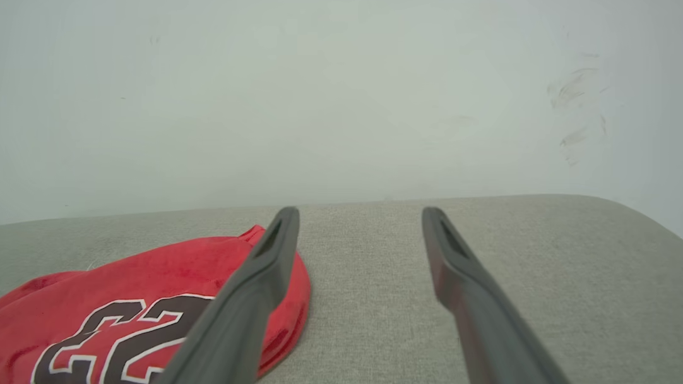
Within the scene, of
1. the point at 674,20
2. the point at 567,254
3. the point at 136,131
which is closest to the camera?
the point at 567,254

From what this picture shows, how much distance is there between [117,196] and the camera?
0.727 metres

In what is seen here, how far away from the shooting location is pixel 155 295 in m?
0.242

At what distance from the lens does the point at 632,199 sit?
59.0 cm

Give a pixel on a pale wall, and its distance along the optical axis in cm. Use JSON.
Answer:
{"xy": [332, 87], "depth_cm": 56.6}

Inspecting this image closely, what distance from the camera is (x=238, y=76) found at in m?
0.577

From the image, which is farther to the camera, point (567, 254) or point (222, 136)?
point (222, 136)

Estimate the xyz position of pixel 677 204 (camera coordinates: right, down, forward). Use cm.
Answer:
(71.2, 2.7, 58.6)

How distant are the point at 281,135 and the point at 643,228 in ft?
1.877

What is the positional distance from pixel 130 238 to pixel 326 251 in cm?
27.6

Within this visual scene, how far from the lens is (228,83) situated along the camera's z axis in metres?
0.584

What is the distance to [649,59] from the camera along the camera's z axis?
483mm

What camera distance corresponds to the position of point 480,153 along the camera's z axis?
58.5 cm

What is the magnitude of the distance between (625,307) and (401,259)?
0.192 m

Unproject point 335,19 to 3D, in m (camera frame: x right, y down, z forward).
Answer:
(-0.010, -0.290, 0.520)

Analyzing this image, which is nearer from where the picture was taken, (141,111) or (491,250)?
(491,250)

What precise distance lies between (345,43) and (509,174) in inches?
15.77

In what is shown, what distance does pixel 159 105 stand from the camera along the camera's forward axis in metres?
0.618
